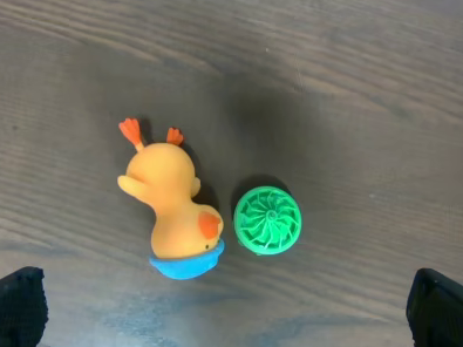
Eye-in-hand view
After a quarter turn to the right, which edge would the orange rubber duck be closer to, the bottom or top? top
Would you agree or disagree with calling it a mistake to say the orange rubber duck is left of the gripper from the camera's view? disagree
